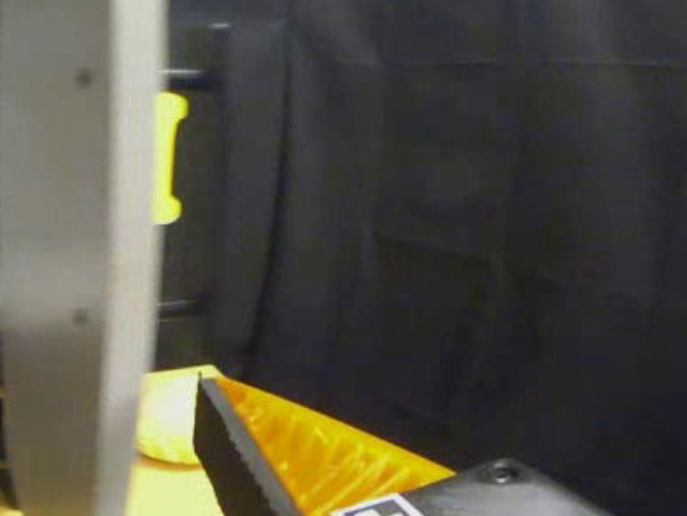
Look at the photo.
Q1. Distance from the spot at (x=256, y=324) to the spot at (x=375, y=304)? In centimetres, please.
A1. 35.8cm

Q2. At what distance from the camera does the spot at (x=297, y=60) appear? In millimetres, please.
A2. 1247mm

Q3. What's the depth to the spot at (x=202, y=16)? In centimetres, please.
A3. 107.1cm

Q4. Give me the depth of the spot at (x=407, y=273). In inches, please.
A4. 46.9in

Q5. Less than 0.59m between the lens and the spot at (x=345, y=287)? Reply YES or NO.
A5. NO

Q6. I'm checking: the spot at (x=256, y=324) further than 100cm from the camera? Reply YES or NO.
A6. YES

